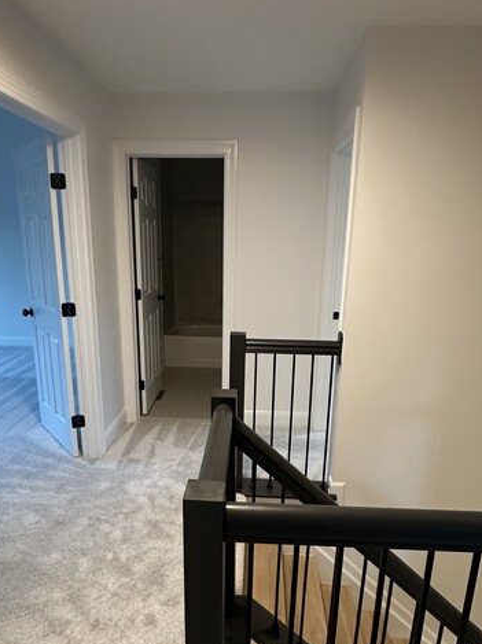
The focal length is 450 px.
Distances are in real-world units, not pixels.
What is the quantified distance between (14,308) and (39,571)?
497 cm

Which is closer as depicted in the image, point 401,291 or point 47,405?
point 401,291

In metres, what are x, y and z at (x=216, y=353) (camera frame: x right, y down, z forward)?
(-0.32, 0.44, 5.55)

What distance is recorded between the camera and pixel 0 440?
129 inches

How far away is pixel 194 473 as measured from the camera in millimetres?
2955

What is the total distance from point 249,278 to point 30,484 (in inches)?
84.7

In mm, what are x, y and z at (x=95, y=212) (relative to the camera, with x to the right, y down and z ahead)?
(-978, -698, 3087)

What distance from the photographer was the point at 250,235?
360 centimetres

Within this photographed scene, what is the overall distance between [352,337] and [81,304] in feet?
5.56

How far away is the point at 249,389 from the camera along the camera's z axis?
12.9 ft

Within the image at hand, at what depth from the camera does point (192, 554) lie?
812 millimetres

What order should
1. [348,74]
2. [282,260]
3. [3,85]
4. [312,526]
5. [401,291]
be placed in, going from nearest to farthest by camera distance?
[312,526]
[3,85]
[401,291]
[348,74]
[282,260]

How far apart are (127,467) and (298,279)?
192 cm

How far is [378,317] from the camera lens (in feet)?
8.32

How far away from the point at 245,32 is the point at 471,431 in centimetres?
243

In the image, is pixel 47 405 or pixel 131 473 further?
pixel 47 405

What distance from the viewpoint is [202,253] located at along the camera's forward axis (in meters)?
5.91

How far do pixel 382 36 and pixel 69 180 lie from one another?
1843mm

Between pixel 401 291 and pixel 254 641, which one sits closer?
pixel 254 641

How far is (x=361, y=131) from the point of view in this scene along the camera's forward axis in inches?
96.1

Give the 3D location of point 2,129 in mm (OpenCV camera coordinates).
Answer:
(-3018, -2346, 5905)

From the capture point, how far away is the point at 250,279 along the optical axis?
12.0ft

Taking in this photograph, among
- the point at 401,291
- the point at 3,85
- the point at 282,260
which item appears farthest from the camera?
the point at 282,260
